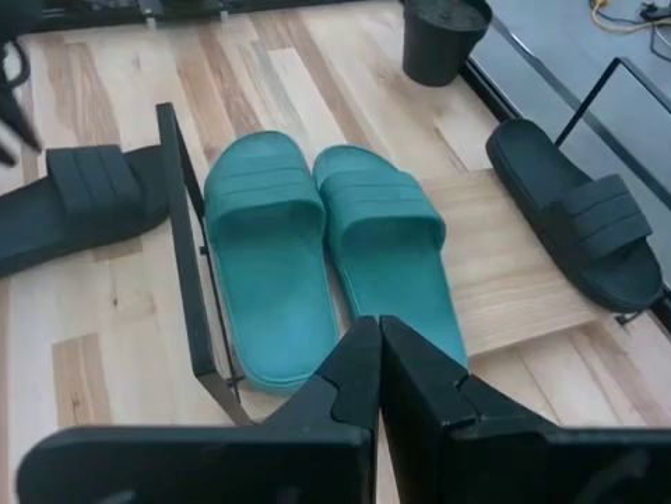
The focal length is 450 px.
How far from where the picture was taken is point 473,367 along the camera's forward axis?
1.399 feet

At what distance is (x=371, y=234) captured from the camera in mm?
379

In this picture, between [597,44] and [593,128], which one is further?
[597,44]

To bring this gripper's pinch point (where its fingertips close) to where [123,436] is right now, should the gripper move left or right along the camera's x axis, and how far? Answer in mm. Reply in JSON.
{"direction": "left", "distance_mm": 27}

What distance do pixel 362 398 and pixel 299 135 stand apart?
0.537 meters

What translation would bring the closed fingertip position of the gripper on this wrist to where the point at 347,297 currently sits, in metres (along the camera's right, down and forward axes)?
(0.000, 0.019, 0.272)

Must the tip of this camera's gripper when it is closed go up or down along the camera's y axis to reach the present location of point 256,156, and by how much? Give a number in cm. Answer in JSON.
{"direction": "up", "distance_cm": 10.8}

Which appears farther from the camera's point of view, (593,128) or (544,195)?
(593,128)

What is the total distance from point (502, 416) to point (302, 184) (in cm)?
34.0

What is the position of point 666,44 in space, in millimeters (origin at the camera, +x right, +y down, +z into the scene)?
(1921, -1206, 2624)

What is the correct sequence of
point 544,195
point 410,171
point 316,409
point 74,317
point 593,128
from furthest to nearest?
point 593,128 > point 410,171 > point 544,195 > point 74,317 > point 316,409

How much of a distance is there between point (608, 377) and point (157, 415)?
1.381 ft

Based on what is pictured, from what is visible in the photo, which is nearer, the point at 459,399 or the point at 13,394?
the point at 459,399

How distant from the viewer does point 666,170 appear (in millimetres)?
1990

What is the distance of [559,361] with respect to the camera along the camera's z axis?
44.3cm

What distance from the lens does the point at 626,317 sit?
47.2 cm

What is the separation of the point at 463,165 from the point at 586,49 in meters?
2.470

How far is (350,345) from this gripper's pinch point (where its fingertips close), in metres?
0.024

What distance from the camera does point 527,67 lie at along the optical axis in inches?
90.88

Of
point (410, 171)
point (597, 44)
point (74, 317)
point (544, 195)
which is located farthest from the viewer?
point (597, 44)

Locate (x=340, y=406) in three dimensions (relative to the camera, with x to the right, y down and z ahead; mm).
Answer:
(1, 22, 63)

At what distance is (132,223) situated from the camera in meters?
0.447

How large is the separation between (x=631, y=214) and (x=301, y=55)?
18.98 inches

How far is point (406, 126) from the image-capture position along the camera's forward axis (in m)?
0.607

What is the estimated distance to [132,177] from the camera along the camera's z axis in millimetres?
444

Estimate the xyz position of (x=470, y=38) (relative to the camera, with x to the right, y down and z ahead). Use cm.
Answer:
(17.8, -28.1, 59.9)

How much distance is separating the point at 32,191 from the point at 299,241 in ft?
0.906
